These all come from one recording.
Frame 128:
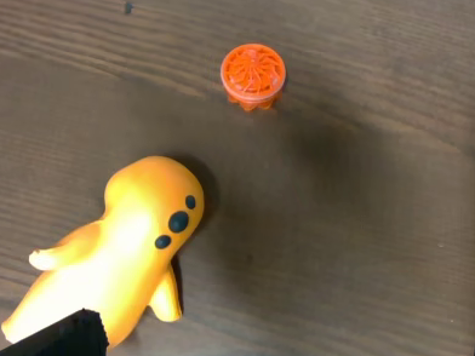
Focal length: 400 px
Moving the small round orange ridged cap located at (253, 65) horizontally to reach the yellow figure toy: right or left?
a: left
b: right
a
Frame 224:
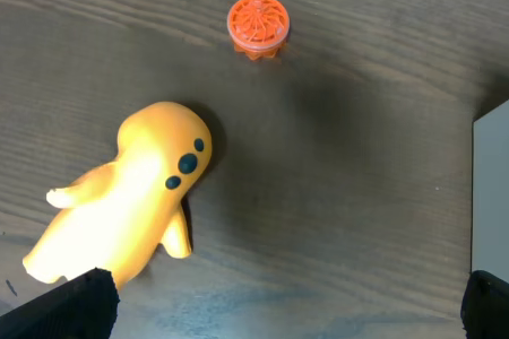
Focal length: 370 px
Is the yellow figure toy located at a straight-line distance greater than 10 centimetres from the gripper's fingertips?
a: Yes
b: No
a
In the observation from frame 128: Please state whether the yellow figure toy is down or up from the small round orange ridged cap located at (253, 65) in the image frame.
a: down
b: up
a
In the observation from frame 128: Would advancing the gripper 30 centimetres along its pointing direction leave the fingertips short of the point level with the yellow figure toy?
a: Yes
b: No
b
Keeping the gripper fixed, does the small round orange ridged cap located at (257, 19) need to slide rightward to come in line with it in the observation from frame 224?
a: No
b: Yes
b
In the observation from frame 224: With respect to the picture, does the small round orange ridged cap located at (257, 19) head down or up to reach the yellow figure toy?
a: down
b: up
a
